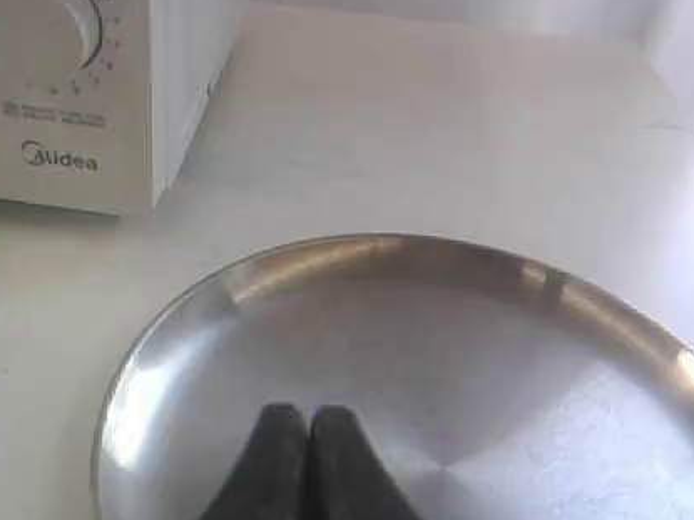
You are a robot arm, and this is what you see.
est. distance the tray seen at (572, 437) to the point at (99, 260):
23 centimeters
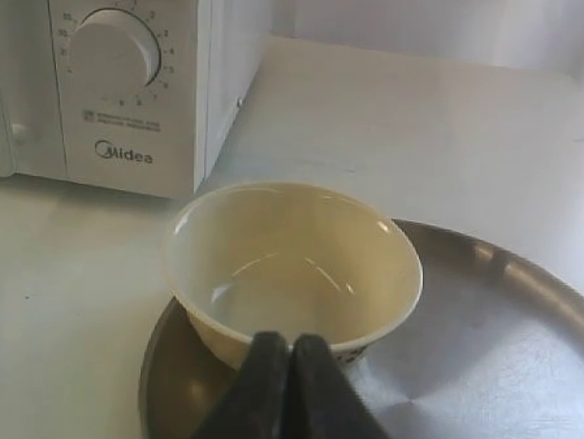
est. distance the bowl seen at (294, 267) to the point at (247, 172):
13 centimeters
